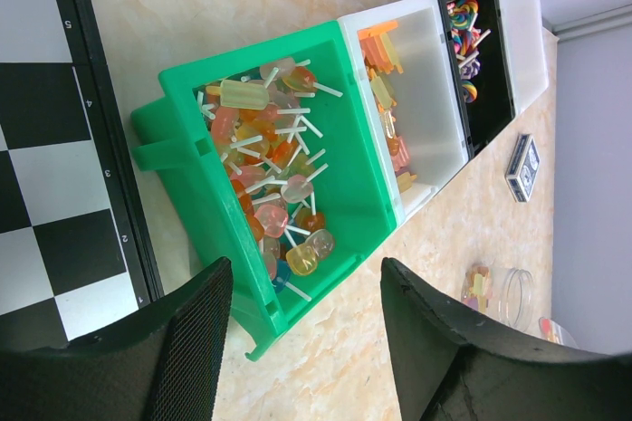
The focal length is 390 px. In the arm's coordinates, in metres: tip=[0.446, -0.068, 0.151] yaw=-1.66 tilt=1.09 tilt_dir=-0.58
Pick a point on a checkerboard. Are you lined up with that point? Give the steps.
Checkerboard: pixel (35, 257)
Spot straight below the gripper: (168, 252)
Error right in the image: about -0.072 m
Error up in the image: about 0.001 m
Image right, in the arm's axes = (cos(yaw), sin(yaw)) = (cos(-1.66), sin(-1.66)) = (-0.089, -0.996)
Image up, in the arm's axes = (-sin(yaw), cos(yaw)) = (0.996, -0.089)
Move = error right * image right + error up * image up = -0.072 * (-0.089, -0.996) + 0.001 * (0.996, -0.089) = (0.007, 0.072) m
New position = tip + move = (0.446, -0.068) + (0.007, 0.072) = (0.453, 0.004) m
Distance to move = sqrt(0.007^2 + 0.072^2) = 0.072 m
Lined up (within 0.02 m)? 0.072 >= 0.02, so no
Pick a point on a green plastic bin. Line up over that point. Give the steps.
Green plastic bin: pixel (177, 153)
Spot straight below the gripper: (168, 252)
Error right in the image: about -0.024 m, after correcting for the viewing angle (in raw pixels, the point is right of the landing spot)
Error up in the image: about 0.050 m
Image right, in the arm's axes = (cos(yaw), sin(yaw)) = (cos(-1.66), sin(-1.66)) = (-0.089, -0.996)
Image up, in the arm's axes = (-sin(yaw), cos(yaw)) = (0.996, -0.089)
Move = error right * image right + error up * image up = -0.024 * (-0.089, -0.996) + 0.050 * (0.996, -0.089) = (0.052, 0.019) m
New position = tip + move = (0.446, -0.068) + (0.052, 0.019) = (0.498, -0.049) m
Distance to move = sqrt(0.052^2 + 0.019^2) = 0.055 m
Lined up already (within 0.02 m)? 0.055 >= 0.02, so no
